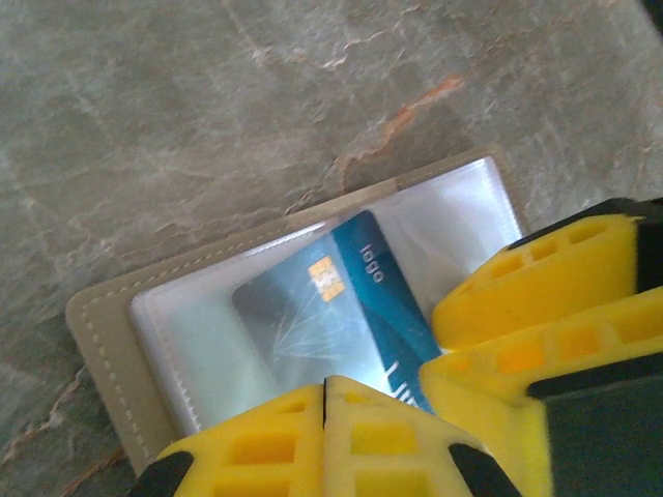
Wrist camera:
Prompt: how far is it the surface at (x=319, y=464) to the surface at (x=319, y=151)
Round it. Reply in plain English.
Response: Estimated: 4 in.

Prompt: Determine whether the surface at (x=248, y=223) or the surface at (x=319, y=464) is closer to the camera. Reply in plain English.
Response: The surface at (x=319, y=464) is closest.

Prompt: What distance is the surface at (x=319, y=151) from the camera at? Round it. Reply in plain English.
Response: Estimated at 5 in.

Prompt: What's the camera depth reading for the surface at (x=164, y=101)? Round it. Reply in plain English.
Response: That's 4 in.

